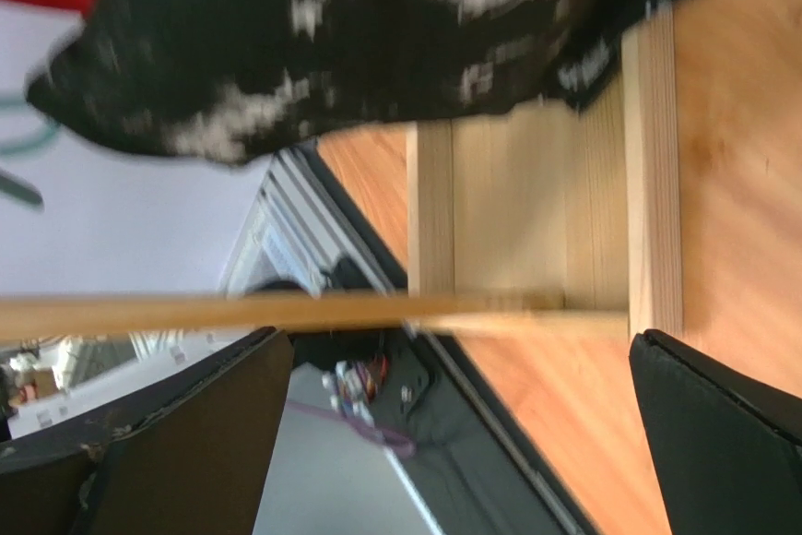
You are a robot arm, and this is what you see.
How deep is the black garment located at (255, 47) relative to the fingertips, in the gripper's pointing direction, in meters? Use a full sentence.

The approach depth from the fingertips to the black garment located at (255, 47) is about 0.152 meters.

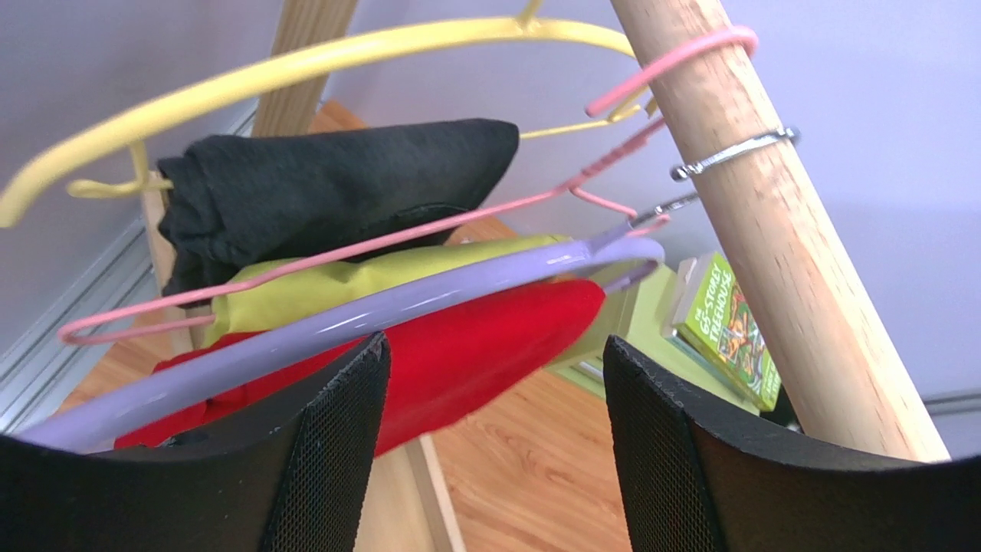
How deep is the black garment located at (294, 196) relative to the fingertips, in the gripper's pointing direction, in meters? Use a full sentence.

The approach depth from the fingertips to the black garment located at (294, 196) is about 0.116 meters.

